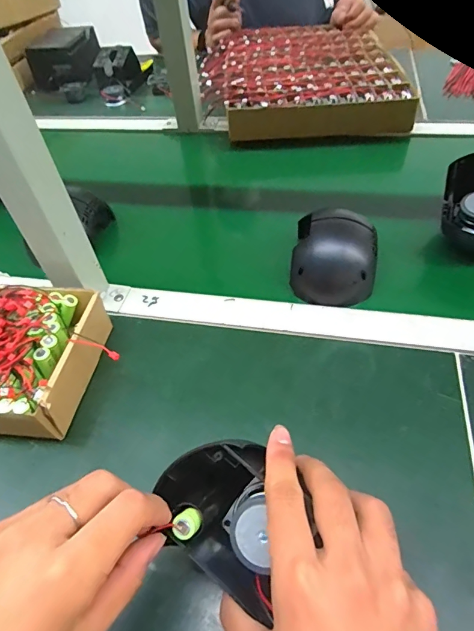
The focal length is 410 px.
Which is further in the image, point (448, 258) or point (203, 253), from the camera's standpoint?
point (203, 253)

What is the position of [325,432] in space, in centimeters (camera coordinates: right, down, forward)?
(7.5, 10.0, 34.9)

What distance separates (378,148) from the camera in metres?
0.709

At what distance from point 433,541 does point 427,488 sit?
37mm

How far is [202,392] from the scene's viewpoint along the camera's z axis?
0.387 metres

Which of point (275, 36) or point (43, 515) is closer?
point (43, 515)

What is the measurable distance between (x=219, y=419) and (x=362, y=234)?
25.0 centimetres

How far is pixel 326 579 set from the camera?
18.8cm

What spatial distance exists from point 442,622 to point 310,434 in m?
0.146

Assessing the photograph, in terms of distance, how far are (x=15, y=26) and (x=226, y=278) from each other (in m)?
0.744

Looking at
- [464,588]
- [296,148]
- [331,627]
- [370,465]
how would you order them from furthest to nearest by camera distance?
[296,148] > [370,465] > [464,588] > [331,627]

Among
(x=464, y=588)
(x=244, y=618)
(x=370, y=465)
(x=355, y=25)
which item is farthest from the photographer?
(x=355, y=25)

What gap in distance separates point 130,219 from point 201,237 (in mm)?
174

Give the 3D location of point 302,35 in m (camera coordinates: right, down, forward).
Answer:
(0.144, -0.612, 0.897)

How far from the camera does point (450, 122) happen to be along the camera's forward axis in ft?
2.252

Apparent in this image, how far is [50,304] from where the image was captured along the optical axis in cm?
40.4

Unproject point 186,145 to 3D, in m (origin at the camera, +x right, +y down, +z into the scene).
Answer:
(-0.095, -0.323, 0.778)

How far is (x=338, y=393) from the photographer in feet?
1.221

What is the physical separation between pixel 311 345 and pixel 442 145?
487 mm

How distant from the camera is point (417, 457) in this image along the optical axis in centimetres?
32.8

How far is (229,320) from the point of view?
1.453ft

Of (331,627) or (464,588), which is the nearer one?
(331,627)

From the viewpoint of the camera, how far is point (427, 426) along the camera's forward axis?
34.4cm
